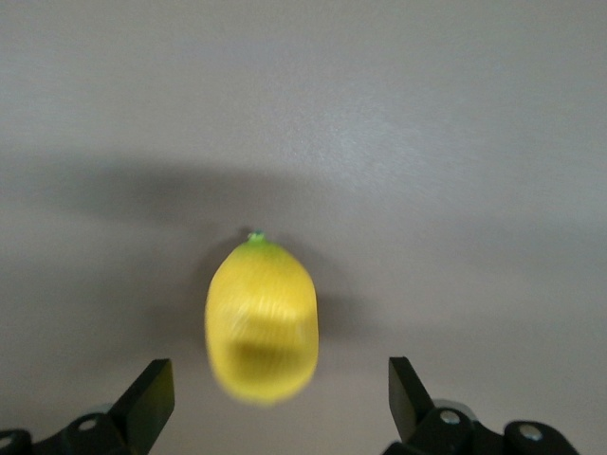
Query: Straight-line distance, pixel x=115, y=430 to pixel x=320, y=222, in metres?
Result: 0.151 metres
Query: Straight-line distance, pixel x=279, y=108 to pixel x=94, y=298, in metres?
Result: 0.162 metres
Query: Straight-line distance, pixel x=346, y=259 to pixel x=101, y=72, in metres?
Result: 0.177 metres
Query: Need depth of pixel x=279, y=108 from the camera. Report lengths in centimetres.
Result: 21.2 centimetres
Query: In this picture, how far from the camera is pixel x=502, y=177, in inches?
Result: 8.9 inches
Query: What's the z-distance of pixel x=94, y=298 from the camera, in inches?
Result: 8.9 inches
